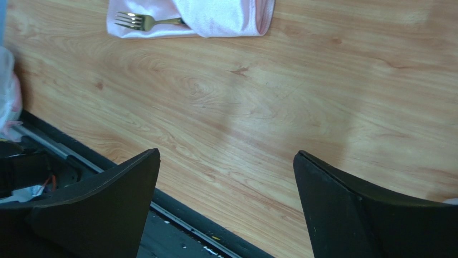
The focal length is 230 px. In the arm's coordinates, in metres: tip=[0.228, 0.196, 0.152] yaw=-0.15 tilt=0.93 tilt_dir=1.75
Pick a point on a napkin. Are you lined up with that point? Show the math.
Napkin: at (224, 18)
Where the gripper would land if lowered straight down: (272, 139)
Error right in the picture ≈ -0.052 m
Error up in the picture ≈ 0.145 m
Picture right, in the arm's axes = (cos(yaw), sin(yaw)) = (cos(-0.15), sin(-0.15)) = (0.989, -0.149)
Picture up, in the arm's axes = (-sin(yaw), cos(yaw)) = (0.149, 0.989)
Move = error right × picture right + error up × picture up = -0.052 × (0.989, -0.149) + 0.145 × (0.149, 0.989) = (-0.030, 0.151) m
New position = tip + move = (0.228, 0.196) + (-0.030, 0.151) = (0.198, 0.347) m
Distance to move = √((-0.030)² + 0.151²) = 0.154 m
Lined up (within 0.02 m)? 0.154 ≥ 0.02, so no
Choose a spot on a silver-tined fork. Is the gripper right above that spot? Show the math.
Silver-tined fork: at (140, 22)
Where the gripper would land if lowered straight down: (272, 139)
Error right in the picture ≈ -0.190 m
Error up in the picture ≈ 0.168 m
Picture right, in the arm's axes = (cos(yaw), sin(yaw)) = (cos(-0.15), sin(-0.15)) = (0.989, -0.149)
Picture up, in the arm's axes = (-sin(yaw), cos(yaw)) = (0.149, 0.989)
Move = error right × picture right + error up × picture up = -0.190 × (0.989, -0.149) + 0.168 × (0.149, 0.989) = (-0.163, 0.194) m
New position = tip + move = (0.228, 0.196) + (-0.163, 0.194) = (0.065, 0.390) m
Distance to move = √((-0.163)² + 0.194²) = 0.253 m
Lined up (within 0.02 m)? 0.253 ≥ 0.02, so no
